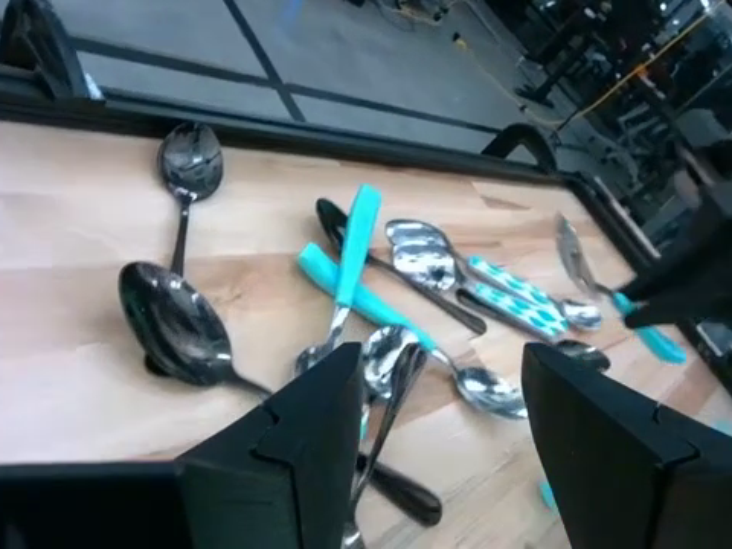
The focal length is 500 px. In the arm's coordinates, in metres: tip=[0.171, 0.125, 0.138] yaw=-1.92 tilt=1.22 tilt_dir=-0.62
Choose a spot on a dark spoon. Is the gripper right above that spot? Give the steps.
Dark spoon: at (334, 218)
Where the gripper would land: (203, 545)
Offset right in the picture ≈ 0.026 m
Offset up in the picture ≈ 0.209 m
Picture right, in the arm's axes = (cos(yaw), sin(yaw)) = (cos(-1.92), sin(-1.92)) = (-0.342, -0.940)
Picture up, in the arm's axes = (-sin(yaw), cos(yaw)) = (0.940, -0.342)
Move = offset right × picture right + offset up × picture up = 0.026 × (-0.342, -0.940) + 0.209 × (0.940, -0.342) = (0.188, -0.096) m
Target = tip + move = (0.171, 0.125) + (0.188, -0.096) = (0.359, 0.029) m
Length of the move = √(0.188² + (-0.096)²) = 0.211 m
Lined up (within 0.02 m)? 0.211 ≥ 0.02, so no
